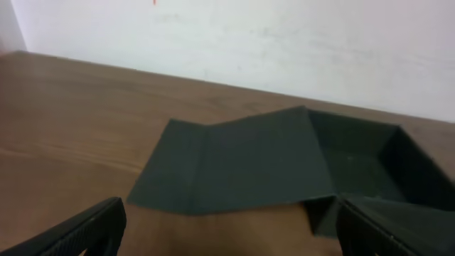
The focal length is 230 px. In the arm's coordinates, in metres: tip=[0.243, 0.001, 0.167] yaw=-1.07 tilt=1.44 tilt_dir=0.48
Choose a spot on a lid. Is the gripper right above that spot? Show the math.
Lid: at (234, 167)
Going straight down, the gripper lands: below the image
Offset right in the image ≈ 0.036 m
Offset up in the image ≈ 0.201 m
Image right, in the arm's axes = (cos(yaw), sin(yaw)) = (cos(-1.07), sin(-1.07)) = (0.480, -0.877)
Image up, in the arm's axes = (-sin(yaw), cos(yaw)) = (0.877, 0.480)
Move = offset right · image right + offset up · image up = 0.036 · (0.480, -0.877) + 0.201 · (0.877, 0.480) = (0.194, 0.065) m
Target = tip + move = (0.243, 0.001) + (0.194, 0.065) = (0.437, 0.066) m
Distance to move = √(0.194² + 0.065²) = 0.205 m
Lined up (within 0.02 m)? 0.205 ≥ 0.02, so no
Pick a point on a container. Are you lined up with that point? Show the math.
Container: at (355, 167)
Going straight down, the gripper lands: below the image
Offset right in the image ≈ 0.266 m
Offset up in the image ≈ 0.253 m
Image right, in the arm's axes = (cos(yaw), sin(yaw)) = (cos(-1.07), sin(-1.07)) = (0.480, -0.877)
Image up, in the arm's axes = (-sin(yaw), cos(yaw)) = (0.877, 0.480)
Move = offset right · image right + offset up · image up = 0.266 · (0.480, -0.877) + 0.253 · (0.877, 0.480) = (0.350, -0.112) m
Target = tip + move = (0.243, 0.001) + (0.350, -0.112) = (0.593, -0.111) m
Distance to move = √(0.350² + (-0.112)²) = 0.367 m
Lined up (within 0.02 m)? 0.367 ≥ 0.02, so no
